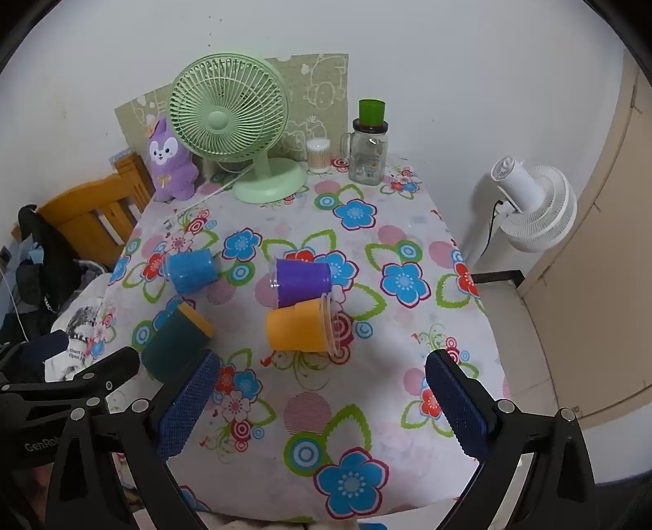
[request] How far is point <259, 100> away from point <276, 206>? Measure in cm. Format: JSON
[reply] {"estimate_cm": 23.9}
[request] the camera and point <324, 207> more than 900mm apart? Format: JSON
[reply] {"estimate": false}
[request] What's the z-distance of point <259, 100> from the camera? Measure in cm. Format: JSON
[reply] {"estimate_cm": 33.1}
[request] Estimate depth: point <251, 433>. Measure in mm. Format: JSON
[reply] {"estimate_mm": 261}
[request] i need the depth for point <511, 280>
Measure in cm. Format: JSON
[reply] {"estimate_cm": 126.5}
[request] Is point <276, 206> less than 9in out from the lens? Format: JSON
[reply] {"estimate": false}
